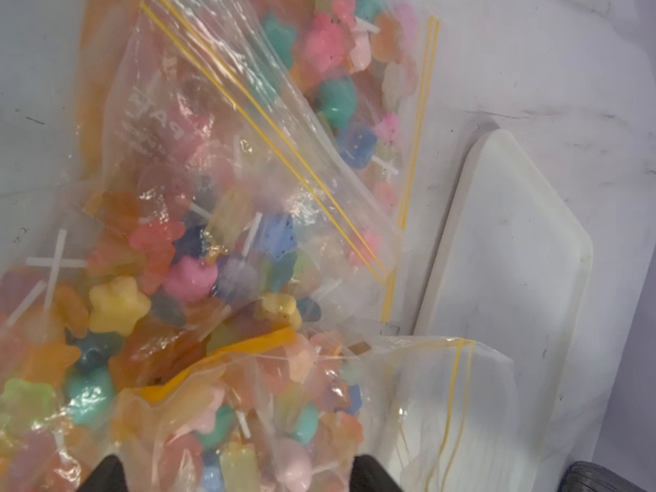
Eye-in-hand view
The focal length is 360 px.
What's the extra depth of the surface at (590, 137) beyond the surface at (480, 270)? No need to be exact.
That's about 14 cm.

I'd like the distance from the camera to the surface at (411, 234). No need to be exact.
27 cm.

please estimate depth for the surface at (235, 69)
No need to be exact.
Maybe 15 cm.

